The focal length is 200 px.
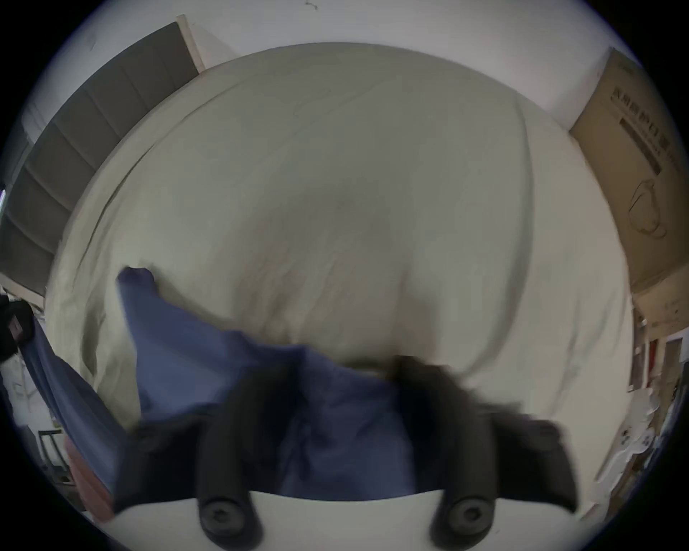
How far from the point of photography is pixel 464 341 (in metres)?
0.101

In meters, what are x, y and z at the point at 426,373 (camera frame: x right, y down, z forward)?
(0.039, 0.046, 0.085)

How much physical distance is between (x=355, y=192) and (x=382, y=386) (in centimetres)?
12.2

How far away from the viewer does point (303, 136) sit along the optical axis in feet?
0.501

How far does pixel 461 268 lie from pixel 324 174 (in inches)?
4.48

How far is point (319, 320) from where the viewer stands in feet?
0.350

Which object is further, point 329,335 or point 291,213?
point 291,213

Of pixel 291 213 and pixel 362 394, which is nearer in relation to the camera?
pixel 362 394

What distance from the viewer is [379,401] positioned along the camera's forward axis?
3.84 inches

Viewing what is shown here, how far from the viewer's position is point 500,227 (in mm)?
123

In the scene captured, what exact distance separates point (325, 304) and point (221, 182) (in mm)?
135

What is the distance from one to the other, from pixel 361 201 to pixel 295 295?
0.073m

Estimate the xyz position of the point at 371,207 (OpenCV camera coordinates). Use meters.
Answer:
(0.017, -0.044, 0.127)

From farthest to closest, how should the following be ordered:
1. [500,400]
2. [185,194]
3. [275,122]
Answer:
[275,122] > [185,194] > [500,400]

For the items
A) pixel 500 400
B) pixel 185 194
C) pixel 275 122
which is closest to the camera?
pixel 500 400

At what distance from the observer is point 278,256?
118mm

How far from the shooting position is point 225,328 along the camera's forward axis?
10.6cm

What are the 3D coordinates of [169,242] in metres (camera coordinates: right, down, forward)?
(-0.143, -0.027, 0.125)

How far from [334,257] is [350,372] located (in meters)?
0.065

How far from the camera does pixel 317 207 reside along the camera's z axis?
12.7 cm

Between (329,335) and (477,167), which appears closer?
(329,335)

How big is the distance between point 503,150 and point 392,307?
22.6 cm

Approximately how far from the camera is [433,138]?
0.497 ft
